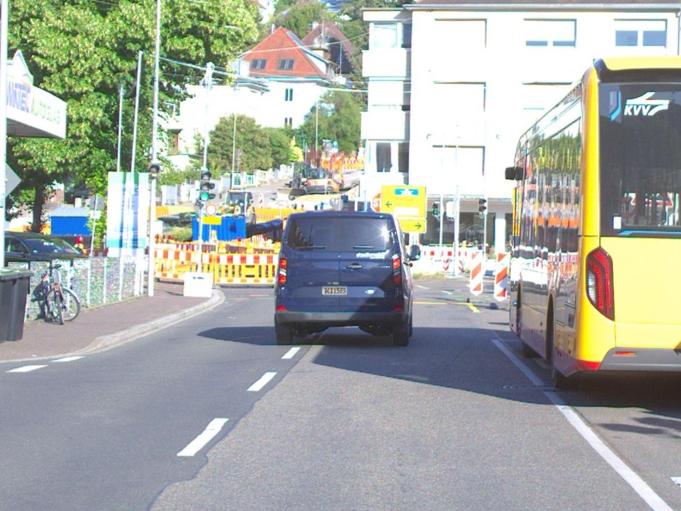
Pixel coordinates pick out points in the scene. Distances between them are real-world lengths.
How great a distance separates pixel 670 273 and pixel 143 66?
44.3 metres

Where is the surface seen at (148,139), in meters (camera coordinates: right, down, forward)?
(-5.85, -3.50, 62.07)

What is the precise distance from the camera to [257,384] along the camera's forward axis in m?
21.5

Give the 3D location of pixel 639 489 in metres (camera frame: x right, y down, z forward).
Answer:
(1.90, 1.48, 12.86)

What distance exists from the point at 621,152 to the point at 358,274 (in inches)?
432

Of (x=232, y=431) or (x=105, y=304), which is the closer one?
(x=232, y=431)

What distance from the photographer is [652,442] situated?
53.3 ft

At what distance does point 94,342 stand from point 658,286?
13.7 metres

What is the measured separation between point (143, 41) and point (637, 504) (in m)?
51.4

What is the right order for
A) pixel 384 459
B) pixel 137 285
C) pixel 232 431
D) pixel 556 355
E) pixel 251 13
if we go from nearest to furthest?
pixel 384 459, pixel 232 431, pixel 556 355, pixel 137 285, pixel 251 13

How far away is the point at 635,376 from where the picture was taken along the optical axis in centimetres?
1873

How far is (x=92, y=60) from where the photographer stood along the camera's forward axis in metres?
59.6

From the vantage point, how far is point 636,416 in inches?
725

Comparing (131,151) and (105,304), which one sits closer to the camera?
(105,304)

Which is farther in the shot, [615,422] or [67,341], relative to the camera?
[67,341]

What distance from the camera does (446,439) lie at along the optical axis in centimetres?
1627

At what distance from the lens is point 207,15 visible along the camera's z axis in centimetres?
6164

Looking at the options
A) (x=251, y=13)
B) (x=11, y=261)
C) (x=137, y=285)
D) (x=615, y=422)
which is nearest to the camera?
(x=615, y=422)

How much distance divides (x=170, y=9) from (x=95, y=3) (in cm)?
258

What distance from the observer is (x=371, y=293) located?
2889cm

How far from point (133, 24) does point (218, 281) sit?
12657 millimetres

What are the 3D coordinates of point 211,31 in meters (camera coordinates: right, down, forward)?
(-3.94, -6.81, 62.44)

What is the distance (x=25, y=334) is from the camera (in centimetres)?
2969
